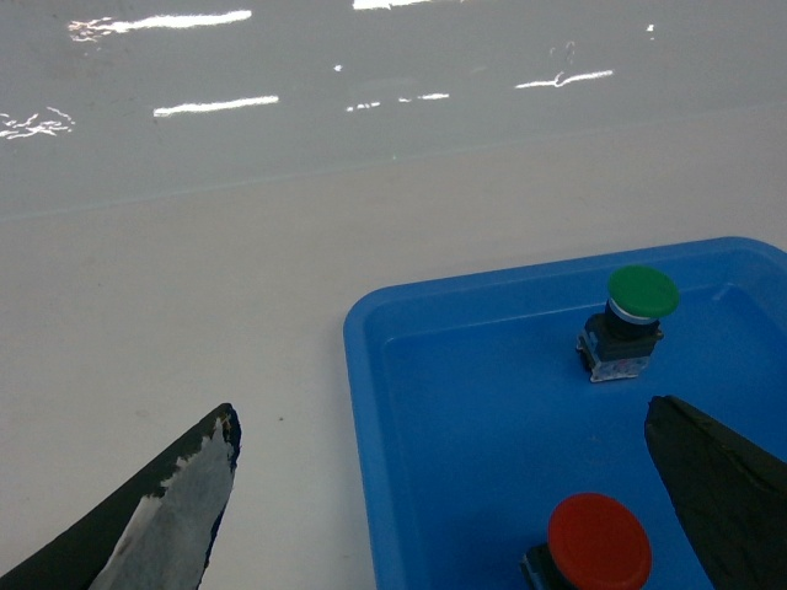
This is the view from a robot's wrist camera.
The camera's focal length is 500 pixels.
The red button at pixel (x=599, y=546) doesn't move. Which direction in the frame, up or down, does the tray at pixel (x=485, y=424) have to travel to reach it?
down
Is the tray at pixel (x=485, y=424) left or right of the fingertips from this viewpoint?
right
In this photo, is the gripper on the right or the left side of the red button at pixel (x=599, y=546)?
left
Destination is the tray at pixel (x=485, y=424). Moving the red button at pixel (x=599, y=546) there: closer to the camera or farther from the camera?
farther
